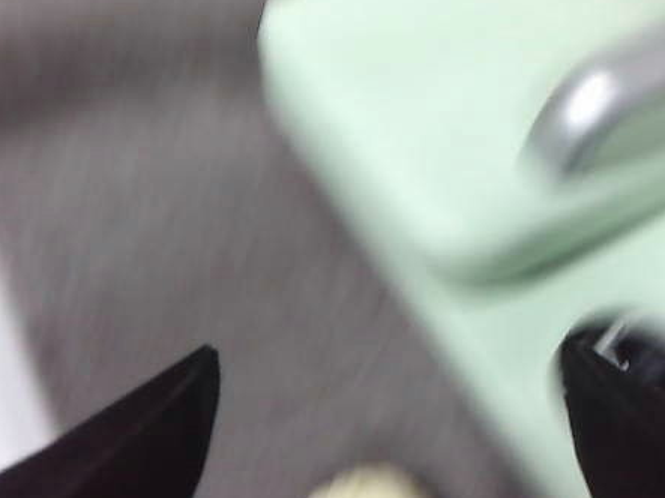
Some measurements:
- how far between the spot at pixel (584, 191) and the spot at pixel (412, 56)
[inches] Roughly is fine. Number only.
= 3
- Looking at this photo, is the spot at pixel (526, 179) farther from the camera than the spot at pixel (158, 404)? Write 1 for yes and 0 for no.
= 1
- Give me the depth of the spot at pixel (584, 191). [inches] Roughly is fine. Number only.
= 9
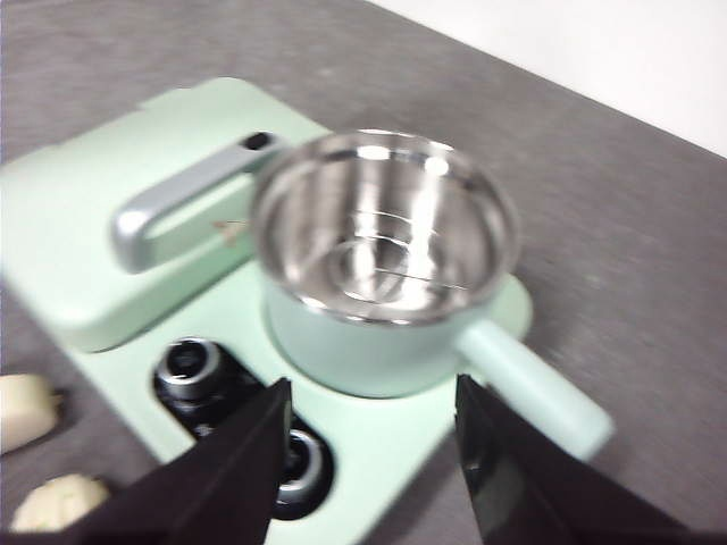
- how far between the spot at pixel (301, 487) and the spot at pixel (563, 278)
[inches] Roughly is fine. Number only.
= 12
- Looking at this photo, is the spot at pixel (219, 488) farther from the camera than the spot at pixel (668, 118)? Write 1 for yes and 0 for no.
= 0
- Give me the depth of the spot at pixel (26, 429). [inches] Roughly is fine. Number only.
= 13
